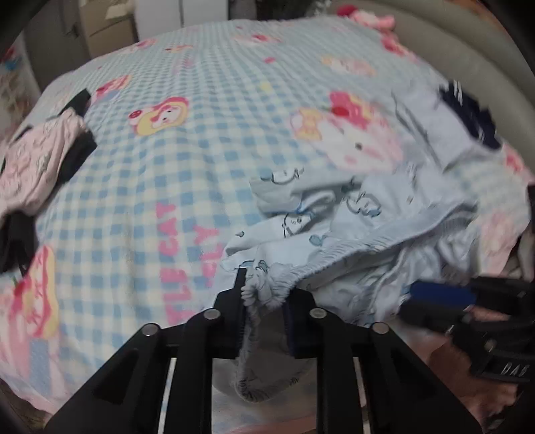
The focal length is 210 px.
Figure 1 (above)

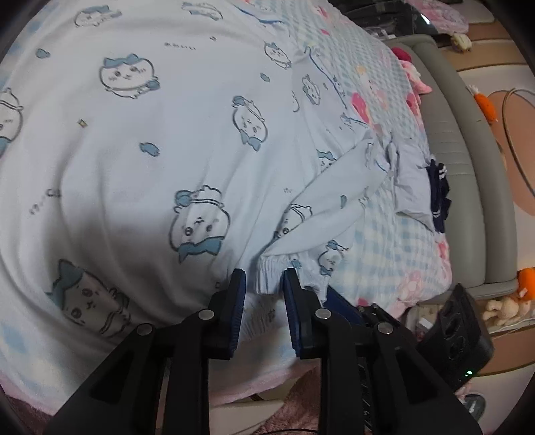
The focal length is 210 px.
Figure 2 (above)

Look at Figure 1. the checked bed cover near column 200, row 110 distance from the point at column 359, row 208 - 262 mm
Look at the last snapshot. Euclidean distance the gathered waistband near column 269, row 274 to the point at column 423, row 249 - 428 mm
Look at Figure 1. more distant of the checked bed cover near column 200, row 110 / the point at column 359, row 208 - the checked bed cover near column 200, row 110
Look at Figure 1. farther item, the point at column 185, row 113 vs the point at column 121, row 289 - the point at column 185, row 113
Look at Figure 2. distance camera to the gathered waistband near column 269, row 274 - 120 mm
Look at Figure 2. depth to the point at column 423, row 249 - 356 mm
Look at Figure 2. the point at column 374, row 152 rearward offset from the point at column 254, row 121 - 165 mm
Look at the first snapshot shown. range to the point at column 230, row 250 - 162 mm
